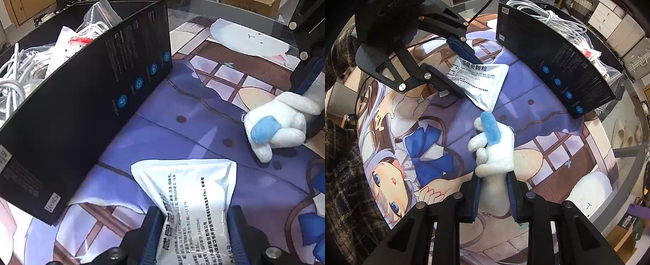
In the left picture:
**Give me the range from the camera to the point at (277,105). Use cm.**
~14.3 centimetres.

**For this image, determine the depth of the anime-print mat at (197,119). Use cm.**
~17.2 centimetres.

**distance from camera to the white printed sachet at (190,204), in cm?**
~12.6 centimetres.

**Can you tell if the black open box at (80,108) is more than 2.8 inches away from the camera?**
Yes.

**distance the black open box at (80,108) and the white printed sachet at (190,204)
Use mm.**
~87 millimetres.

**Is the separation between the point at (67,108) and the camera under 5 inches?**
Yes.

